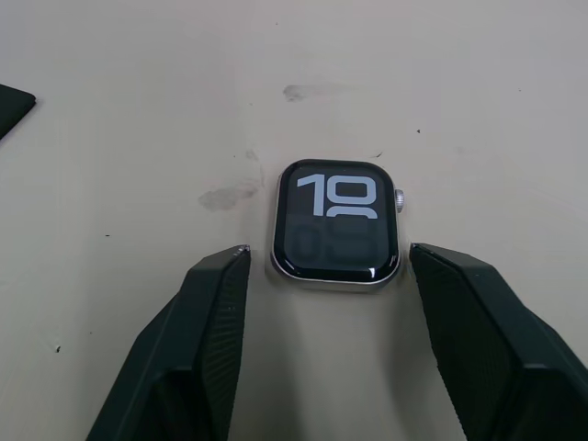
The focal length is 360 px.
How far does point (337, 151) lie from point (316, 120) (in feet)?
0.053

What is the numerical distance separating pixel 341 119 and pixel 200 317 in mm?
95

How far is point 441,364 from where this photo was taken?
8.5cm

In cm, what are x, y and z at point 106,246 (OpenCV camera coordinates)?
(-5.6, 0.8, 10.8)

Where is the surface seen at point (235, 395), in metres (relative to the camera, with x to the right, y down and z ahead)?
(-0.014, 0.043, 0.088)

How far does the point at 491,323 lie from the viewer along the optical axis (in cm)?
6.4

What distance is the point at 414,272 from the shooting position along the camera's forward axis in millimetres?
100

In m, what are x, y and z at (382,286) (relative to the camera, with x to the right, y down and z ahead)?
(0.024, 0.018, 0.098)

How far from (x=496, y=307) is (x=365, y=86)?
0.345ft

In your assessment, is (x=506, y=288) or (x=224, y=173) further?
(x=224, y=173)

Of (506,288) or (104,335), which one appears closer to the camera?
(506,288)

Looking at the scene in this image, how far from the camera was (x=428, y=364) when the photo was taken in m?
0.090

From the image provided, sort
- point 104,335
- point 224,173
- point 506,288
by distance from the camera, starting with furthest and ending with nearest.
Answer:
point 224,173 > point 104,335 > point 506,288

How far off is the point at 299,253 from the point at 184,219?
1.59 inches

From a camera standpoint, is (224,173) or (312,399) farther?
(224,173)

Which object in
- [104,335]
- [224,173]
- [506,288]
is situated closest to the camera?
[506,288]

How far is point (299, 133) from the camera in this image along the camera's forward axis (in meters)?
0.132

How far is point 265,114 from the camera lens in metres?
0.137

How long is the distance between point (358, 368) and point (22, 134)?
5.43 inches

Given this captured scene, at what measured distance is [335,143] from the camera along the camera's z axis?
130 mm

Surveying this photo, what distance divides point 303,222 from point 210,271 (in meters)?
0.030

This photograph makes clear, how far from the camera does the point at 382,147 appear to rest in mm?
129

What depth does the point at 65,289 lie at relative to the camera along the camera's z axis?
10.2 cm
